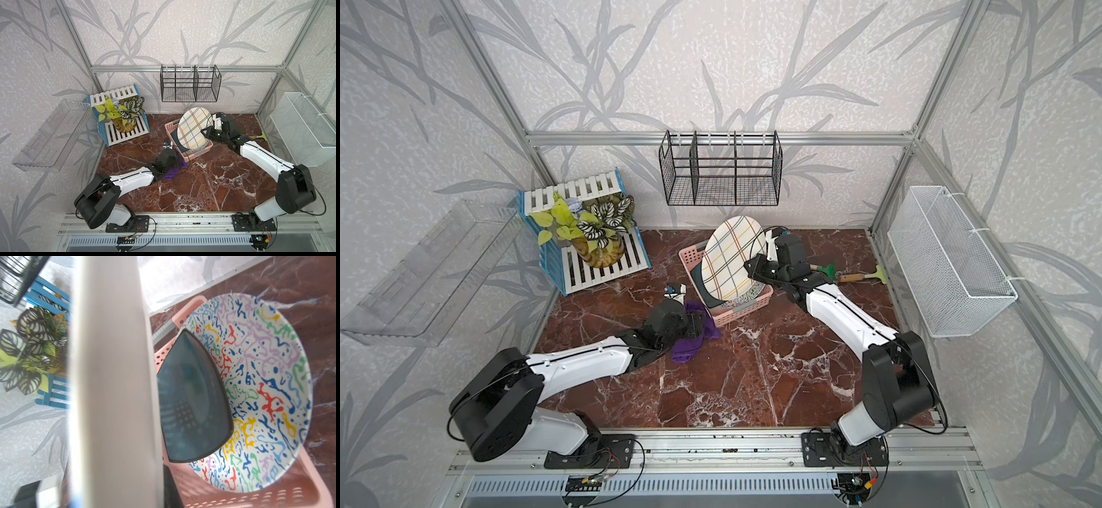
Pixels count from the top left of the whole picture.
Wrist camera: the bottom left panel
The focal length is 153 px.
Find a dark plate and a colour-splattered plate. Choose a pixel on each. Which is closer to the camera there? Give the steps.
Dark plate: at (193, 407), depth ≈ 24.5 cm
Colour-splattered plate: at (264, 389), depth ≈ 16.2 cm
Comparison: 16.2 < 24.5
Answer: colour-splattered plate
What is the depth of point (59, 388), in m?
0.615
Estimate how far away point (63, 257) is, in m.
0.394
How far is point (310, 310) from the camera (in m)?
0.223
